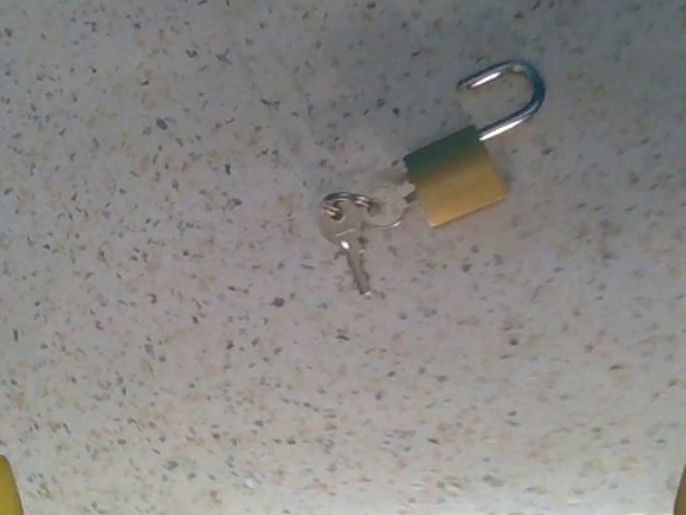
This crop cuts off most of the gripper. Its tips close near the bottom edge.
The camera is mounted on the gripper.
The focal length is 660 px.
Getting the fingertips onto the brass padlock at 456,177 requires moving 33 mm to the right, 4 mm up and 116 mm forward.
